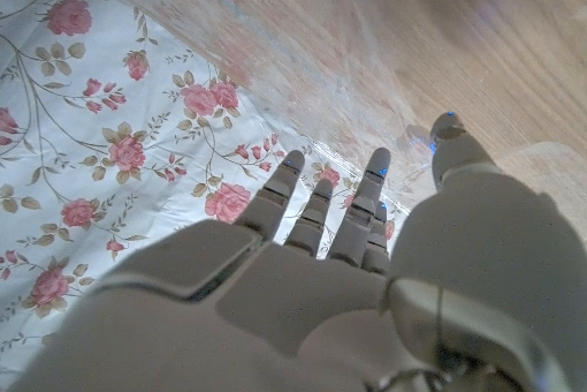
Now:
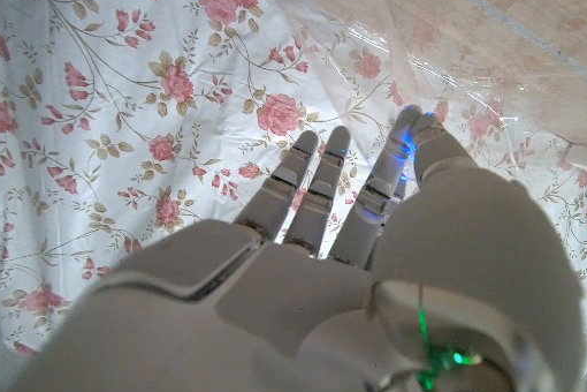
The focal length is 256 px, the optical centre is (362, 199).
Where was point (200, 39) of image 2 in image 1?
[170, 121]
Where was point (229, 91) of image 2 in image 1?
[183, 172]
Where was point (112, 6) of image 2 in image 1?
[87, 74]
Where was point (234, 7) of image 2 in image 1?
[213, 104]
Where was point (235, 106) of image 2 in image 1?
[185, 187]
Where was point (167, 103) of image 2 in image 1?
[108, 168]
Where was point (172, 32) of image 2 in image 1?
[141, 109]
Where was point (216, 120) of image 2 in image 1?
[159, 196]
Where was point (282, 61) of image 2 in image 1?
[247, 157]
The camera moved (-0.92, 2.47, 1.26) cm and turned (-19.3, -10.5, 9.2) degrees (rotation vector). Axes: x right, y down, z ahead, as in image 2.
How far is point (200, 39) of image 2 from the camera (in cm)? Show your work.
Match in image 1: (170, 121)
Lens distortion: small, but non-square pixels can throw off triangulation
Depth by eye ≈ 48.5 cm
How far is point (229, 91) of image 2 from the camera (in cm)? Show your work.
Match in image 1: (183, 172)
Lens distortion: small, but non-square pixels can throw off triangulation
Depth by eye ≈ 51.4 cm
